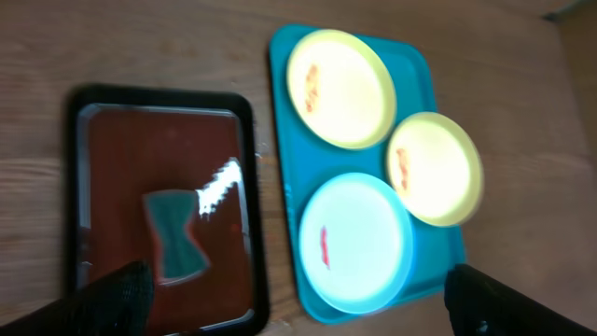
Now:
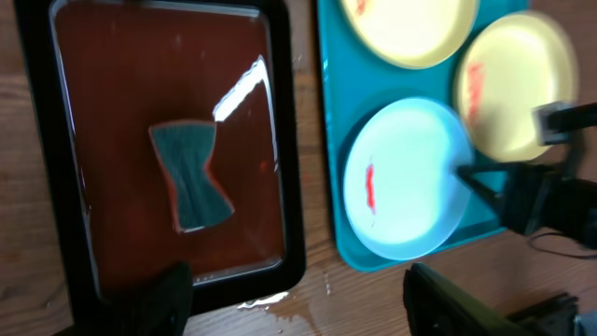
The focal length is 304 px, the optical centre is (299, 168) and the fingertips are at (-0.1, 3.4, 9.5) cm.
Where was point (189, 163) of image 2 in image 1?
[173, 223]
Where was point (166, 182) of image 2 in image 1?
[153, 238]
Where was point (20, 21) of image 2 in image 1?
[64, 121]
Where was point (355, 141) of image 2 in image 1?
[309, 205]
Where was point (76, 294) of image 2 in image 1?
out of view
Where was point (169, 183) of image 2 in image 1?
[156, 239]
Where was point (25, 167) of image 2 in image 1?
[38, 229]
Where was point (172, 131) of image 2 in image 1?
[161, 197]
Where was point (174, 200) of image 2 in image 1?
[160, 253]
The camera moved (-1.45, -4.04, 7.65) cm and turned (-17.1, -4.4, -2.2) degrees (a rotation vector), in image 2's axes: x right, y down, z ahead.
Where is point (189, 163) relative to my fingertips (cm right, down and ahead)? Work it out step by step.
Same point in image 1: (173, 223)
Lens distortion: small
With the camera's turn undone = (173, 223) rotated by (17.1, 4.4, 2.2) degrees = (200, 127)
Shift in y = 127 - 163 = -36 px
Pixels from centre = 127 - 168 = -41 px
Depth = (focal length · move down - pixels from centre · move ahead) / shift = (304 · (-4.04) - (-41) · 7.65) / (-36) = (-1228.16 - (-313.65)) / (-36) = -914.51 / (-36) = 25.4 cm
Right of the camera = (x - centre x) · depth / focal length = (189 - 299) · 25.4 / 304 = -9.2 cm
Down from the camera = (y - centre y) · depth / focal length = (163 - 168) · 25.4 / 304 = -0.4 cm
From the fingertips = (right, down, depth) - fingertips = (-9.2, -0.4, 25.4) - (-0.1, 3.4, 9.5) = (-9.1, -3.8, 15.9) cm
Between the fingers? no
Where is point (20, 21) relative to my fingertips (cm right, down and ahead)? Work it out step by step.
Same point in image 1: (64, 121)
Lens distortion: small
With the camera's turn undone = (64, 121) rotated by (17.1, 4.4, 2.2) degrees = (82, 17)
Shift in x = 82 - 20 = 62 px
Pixels from centre = 82 - 299 = -217 px
Depth = (focal length · move right - pixels from centre · move ahead) / shift = (304 · (-1.45) - (-217) · 7.65) / 62 = (-440.8 - (-1660.05)) / 62 = 1219.25 / 62 = 19.7 cm
Right of the camera ≈ -18.3 cm
Down from the camera ≈ -9.7 cm
From the fingertips = (right, down, depth) - fingertips = (-18.3, -9.7, 19.7) - (-0.1, 3.4, 9.5) = (-18.2, -13.1, 10.2) cm
Between the fingers? no
